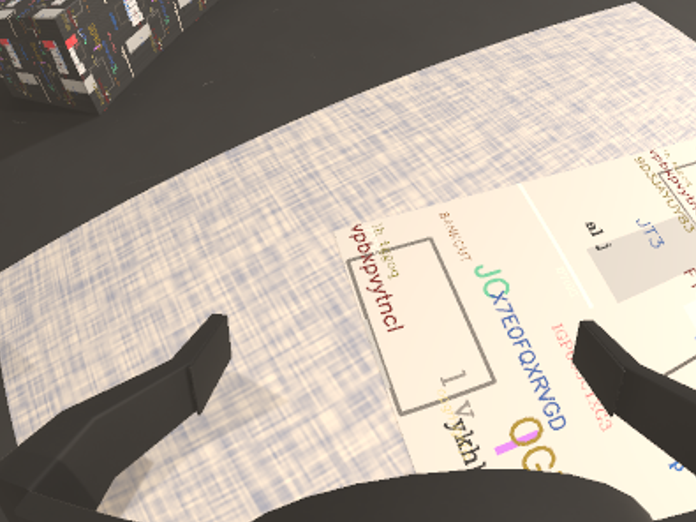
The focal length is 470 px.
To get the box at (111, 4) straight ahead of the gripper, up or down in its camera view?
up
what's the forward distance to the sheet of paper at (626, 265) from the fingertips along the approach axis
roughly 0.085 metres
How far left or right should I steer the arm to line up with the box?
left 0.191 metres
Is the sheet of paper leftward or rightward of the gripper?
right
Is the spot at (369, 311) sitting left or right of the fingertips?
left
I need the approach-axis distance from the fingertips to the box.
roughly 0.170 metres
